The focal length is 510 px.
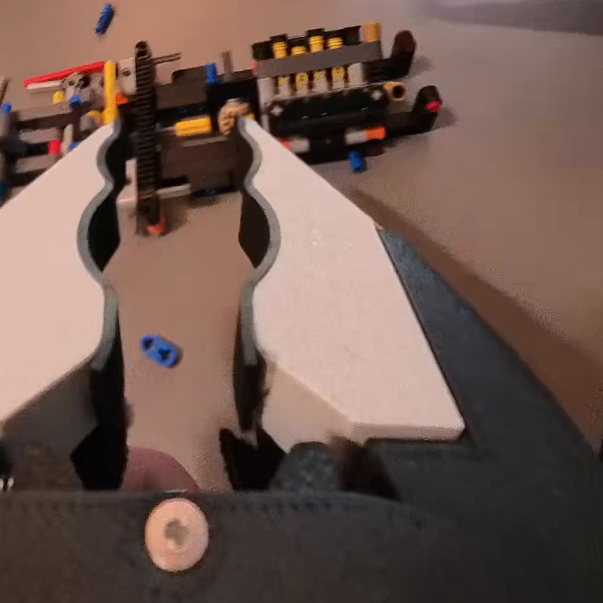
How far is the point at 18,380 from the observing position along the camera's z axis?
0.213 feet

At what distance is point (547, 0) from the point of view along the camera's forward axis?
26.7 cm

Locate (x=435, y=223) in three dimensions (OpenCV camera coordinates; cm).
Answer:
(5.0, -3.4, 22.0)

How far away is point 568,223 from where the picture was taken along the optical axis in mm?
222

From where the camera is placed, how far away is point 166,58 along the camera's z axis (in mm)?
225

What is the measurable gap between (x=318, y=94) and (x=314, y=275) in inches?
5.55

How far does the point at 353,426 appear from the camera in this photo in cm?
7.1

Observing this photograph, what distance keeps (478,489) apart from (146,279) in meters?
0.162

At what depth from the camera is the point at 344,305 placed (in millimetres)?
84

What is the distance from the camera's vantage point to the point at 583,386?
20.0cm

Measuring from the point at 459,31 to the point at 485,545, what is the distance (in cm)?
25.9

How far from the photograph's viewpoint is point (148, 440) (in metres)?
0.186

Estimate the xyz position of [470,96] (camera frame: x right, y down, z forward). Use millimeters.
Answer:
(76, -96, 244)

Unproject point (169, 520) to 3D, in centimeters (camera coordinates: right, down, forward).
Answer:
(-1.4, 2.1, 5.6)

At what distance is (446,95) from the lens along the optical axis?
244 millimetres
